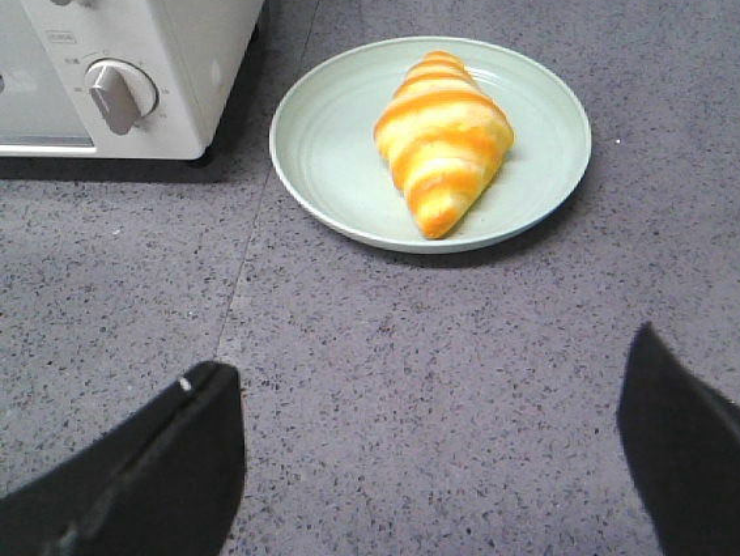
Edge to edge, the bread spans 7.3 centimetres.
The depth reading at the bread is 36.6 centimetres.
